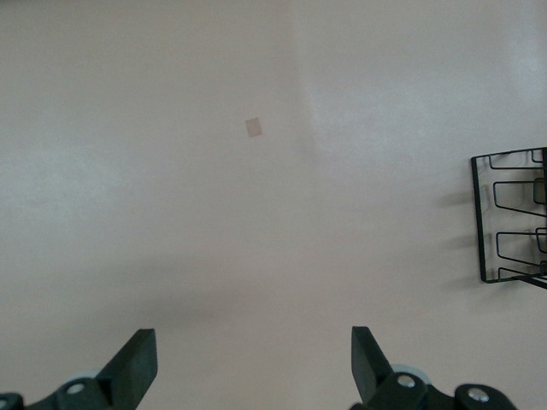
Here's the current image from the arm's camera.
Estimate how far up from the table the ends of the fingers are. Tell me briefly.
The tips are 409 mm up.

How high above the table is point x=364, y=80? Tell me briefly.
Its height is 0 mm.

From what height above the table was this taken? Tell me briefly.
It's 569 mm up.

